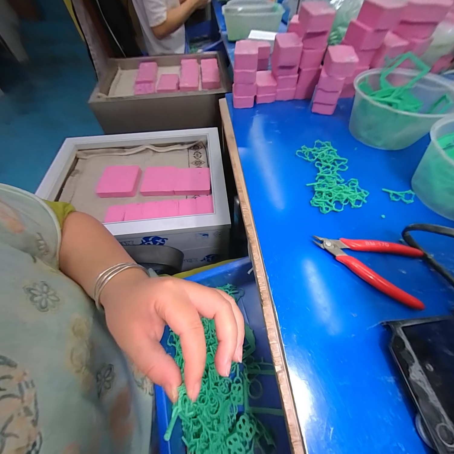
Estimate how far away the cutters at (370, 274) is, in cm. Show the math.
Edge pixels: (313, 236), (423, 309)
Real span: about 16.1 cm
Apparent span = sqrt((423 - 313)^2 + (309 - 236)^2) = 132 px
Focal length: about 200 px
Distance = focal length * real span / apparent span = 200 * 16.1 / 132 = 24.4 cm
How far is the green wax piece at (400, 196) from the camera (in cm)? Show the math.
Edge pixels: (382, 191), (413, 192)
Real span: about 4.7 cm
Apparent span = sqrt((413 - 382)^2 + (192 - 191)^2) = 31 px
Distance = focal length * real span / apparent span = 200 * 4.7 / 31 = 30.3 cm
